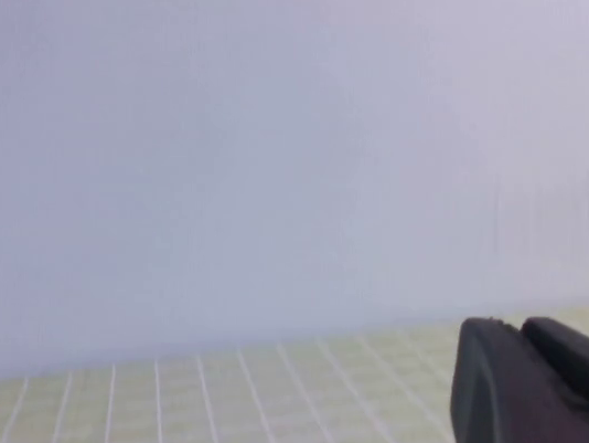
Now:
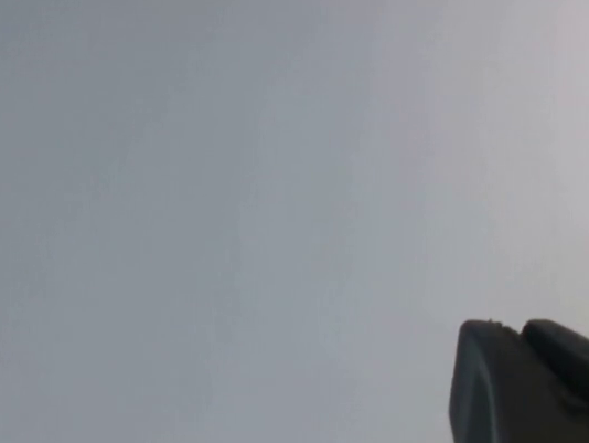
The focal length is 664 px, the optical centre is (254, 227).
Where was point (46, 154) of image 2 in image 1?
out of view
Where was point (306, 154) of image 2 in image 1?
out of view
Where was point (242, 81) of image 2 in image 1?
out of view
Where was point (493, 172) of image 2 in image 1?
out of view
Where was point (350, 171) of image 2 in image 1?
out of view
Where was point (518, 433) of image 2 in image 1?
on the gripper
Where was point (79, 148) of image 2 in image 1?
out of view
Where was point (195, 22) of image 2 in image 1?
out of view
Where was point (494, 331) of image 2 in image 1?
on the gripper
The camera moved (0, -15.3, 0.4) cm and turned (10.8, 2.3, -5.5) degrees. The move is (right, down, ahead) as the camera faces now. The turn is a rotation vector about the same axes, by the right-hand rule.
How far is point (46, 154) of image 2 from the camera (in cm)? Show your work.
In image 1: out of view, so can't triangulate
Depth ≈ 61.7 cm
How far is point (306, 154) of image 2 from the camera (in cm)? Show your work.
In image 1: out of view, so can't triangulate
Depth ≈ 65.7 cm
